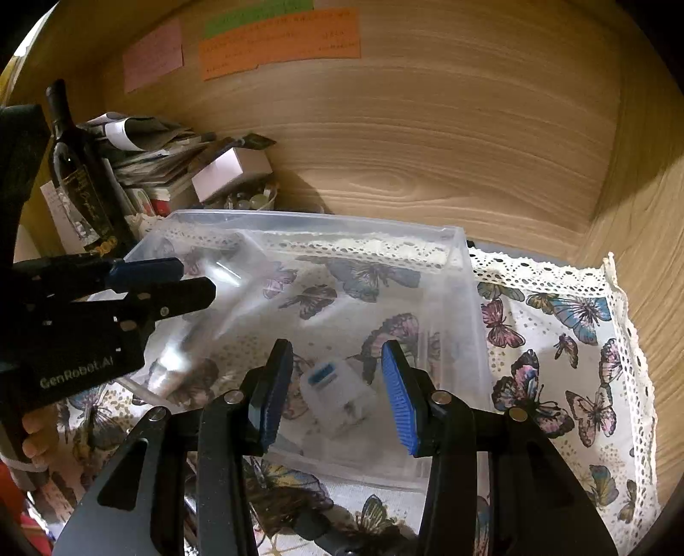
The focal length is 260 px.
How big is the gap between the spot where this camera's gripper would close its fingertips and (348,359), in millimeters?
59

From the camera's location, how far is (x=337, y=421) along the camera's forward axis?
0.152 metres

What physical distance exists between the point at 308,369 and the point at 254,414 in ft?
0.371

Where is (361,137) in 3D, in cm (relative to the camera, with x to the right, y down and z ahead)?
(2.9, -16.4, 26.2)

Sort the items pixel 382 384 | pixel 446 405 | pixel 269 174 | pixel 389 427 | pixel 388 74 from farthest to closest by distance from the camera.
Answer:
pixel 269 174, pixel 388 74, pixel 382 384, pixel 389 427, pixel 446 405

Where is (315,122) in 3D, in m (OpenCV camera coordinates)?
(-0.023, -0.184, 0.261)

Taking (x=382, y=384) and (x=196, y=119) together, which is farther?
(x=196, y=119)

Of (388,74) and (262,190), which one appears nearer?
(388,74)

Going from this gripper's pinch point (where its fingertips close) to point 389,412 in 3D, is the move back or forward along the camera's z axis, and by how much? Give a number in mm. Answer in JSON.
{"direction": "forward", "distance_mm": 25}

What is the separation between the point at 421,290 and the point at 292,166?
216 mm

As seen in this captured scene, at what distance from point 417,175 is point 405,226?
0.137 metres

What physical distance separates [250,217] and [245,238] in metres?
0.072

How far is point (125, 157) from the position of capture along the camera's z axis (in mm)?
223

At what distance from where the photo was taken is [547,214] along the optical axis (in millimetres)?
245

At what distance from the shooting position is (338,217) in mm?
187

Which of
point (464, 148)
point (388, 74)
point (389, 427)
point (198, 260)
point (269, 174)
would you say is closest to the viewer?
point (389, 427)

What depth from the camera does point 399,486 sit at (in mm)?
118

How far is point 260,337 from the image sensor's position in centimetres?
20.1

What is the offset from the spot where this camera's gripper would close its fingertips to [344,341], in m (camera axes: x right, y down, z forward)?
(0.006, 0.007, 0.067)

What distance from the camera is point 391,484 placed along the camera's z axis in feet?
0.392

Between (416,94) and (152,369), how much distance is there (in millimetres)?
358

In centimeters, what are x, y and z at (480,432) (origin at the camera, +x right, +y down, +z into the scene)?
(4.6, 4.7, 6.5)

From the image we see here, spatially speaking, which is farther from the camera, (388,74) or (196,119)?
(196,119)

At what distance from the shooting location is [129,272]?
12.5cm

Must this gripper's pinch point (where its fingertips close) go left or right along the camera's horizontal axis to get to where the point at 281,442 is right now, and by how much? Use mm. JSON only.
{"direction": "left", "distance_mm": 35}

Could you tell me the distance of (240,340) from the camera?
19.9cm

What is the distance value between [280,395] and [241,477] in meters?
0.038
